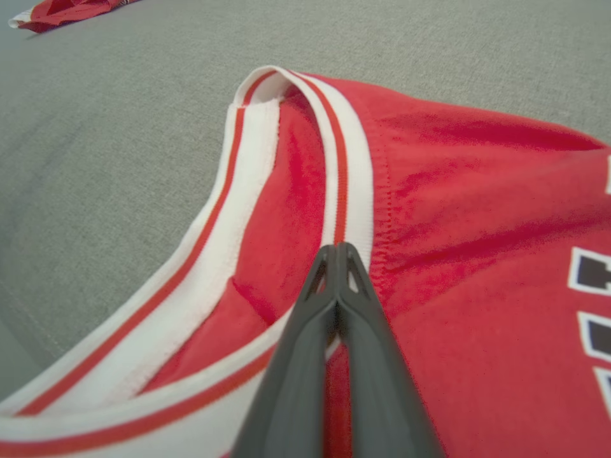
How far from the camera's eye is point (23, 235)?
0.181 metres

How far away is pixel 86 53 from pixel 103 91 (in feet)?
0.310

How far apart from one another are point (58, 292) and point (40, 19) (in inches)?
16.19

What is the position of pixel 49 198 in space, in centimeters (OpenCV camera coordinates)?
(-15.2, -1.8, 18.9)

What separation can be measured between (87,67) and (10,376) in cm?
25.3

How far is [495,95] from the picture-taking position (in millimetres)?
165

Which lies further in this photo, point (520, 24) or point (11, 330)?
point (520, 24)

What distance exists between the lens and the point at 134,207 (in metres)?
0.168

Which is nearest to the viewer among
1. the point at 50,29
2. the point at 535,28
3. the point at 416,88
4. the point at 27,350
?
the point at 27,350

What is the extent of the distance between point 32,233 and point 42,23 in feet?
1.165

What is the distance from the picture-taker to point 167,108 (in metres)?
0.209

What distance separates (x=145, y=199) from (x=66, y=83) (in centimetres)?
18.3

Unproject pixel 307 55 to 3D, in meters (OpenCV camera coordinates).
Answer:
(0.001, -0.123, 0.221)

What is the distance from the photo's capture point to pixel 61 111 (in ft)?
0.780

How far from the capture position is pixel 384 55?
0.678ft

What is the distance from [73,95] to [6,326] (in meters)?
0.182

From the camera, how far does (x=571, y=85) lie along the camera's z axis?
0.536ft

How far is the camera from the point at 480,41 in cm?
20.5

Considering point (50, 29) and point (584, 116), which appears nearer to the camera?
point (584, 116)

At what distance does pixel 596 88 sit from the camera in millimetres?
160

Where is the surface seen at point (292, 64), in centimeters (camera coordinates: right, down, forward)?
(-0.9, -11.4, 21.5)

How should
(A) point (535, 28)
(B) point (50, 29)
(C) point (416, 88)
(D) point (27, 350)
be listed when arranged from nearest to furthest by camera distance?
1. (D) point (27, 350)
2. (C) point (416, 88)
3. (A) point (535, 28)
4. (B) point (50, 29)

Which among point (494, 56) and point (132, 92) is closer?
point (494, 56)
